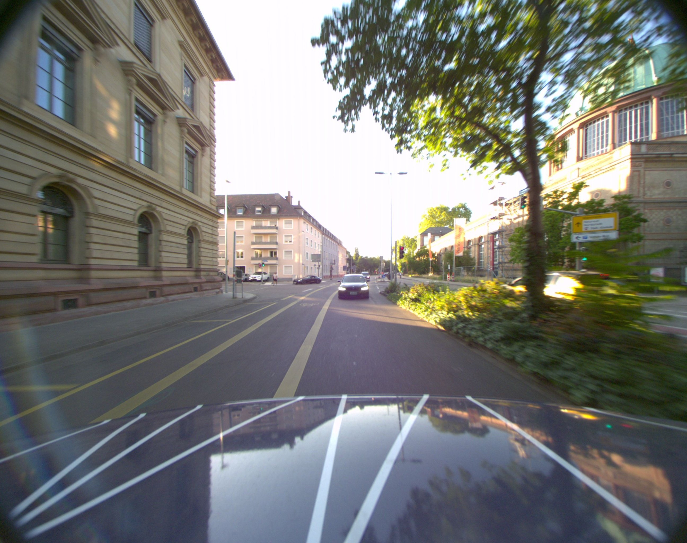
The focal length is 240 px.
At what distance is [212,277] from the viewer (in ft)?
54.6

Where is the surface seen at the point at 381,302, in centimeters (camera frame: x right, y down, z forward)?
(199, 156, 1321)

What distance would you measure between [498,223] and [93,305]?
42.5 metres

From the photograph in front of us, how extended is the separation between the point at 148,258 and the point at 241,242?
33066mm

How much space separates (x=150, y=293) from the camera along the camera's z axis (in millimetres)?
11067

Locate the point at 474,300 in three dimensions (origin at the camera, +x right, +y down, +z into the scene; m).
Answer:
(3.58, 0.71, 6.69)

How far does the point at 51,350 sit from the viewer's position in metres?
5.36

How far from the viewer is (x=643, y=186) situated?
17268 mm

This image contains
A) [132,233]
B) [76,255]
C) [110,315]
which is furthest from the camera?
[132,233]

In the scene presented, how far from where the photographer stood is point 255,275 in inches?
1487

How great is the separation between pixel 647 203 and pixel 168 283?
31206mm

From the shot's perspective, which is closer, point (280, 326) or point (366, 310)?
point (280, 326)

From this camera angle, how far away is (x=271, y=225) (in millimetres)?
42704

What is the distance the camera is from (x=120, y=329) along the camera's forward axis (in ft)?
23.9

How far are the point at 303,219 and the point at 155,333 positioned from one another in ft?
121

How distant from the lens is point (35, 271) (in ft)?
22.2

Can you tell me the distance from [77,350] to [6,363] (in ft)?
3.05

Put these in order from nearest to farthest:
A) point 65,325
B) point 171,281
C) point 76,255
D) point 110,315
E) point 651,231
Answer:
point 65,325, point 76,255, point 110,315, point 171,281, point 651,231

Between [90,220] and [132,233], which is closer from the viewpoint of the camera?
[90,220]

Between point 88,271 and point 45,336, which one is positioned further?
point 88,271

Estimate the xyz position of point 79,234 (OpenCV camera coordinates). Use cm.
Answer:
(-912, -135, 828)

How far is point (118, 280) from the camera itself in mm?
9456

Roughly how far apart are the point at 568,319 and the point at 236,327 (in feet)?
27.0
